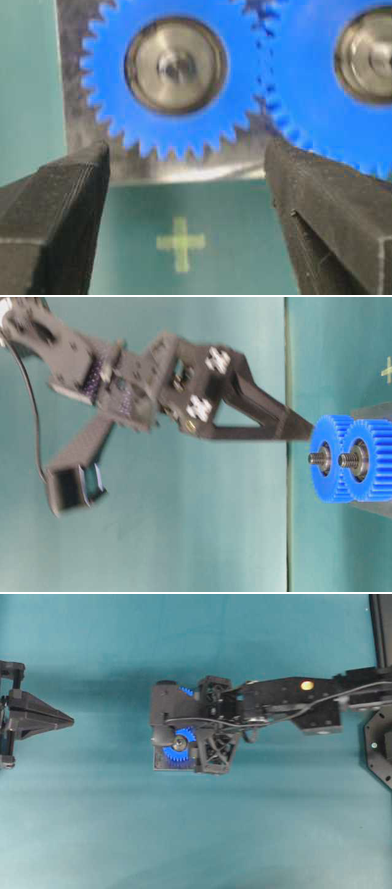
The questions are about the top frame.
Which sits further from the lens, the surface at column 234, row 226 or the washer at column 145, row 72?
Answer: I think the surface at column 234, row 226.
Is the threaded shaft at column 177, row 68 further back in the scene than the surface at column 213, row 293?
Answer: No
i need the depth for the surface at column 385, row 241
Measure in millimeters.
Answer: Roughly 92 millimeters from the viewpoint.
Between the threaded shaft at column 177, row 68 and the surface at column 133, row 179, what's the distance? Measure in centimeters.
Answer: That's roughly 7.3 centimeters.
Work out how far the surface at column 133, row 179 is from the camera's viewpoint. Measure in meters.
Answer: Somewhere near 0.260 meters.
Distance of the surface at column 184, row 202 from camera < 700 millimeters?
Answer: Yes
